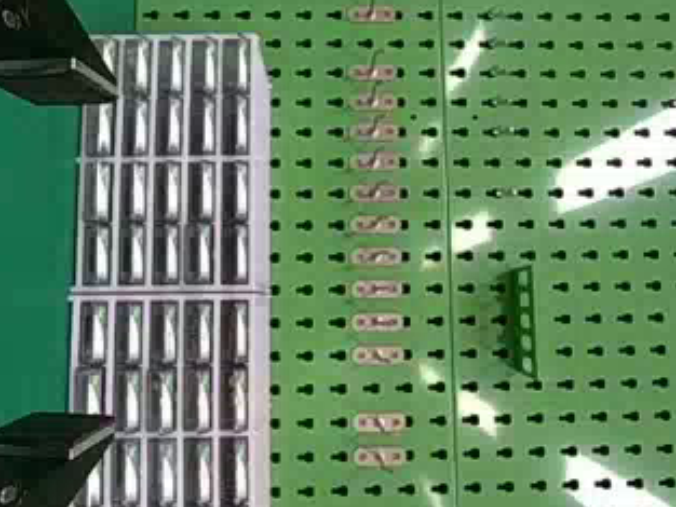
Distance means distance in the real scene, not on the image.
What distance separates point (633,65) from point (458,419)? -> roughly 63.7 cm
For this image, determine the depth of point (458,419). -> roughly 69.3 cm
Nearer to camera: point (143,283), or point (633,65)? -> point (143,283)
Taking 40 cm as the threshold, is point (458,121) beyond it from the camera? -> yes
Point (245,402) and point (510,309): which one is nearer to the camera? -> point (245,402)
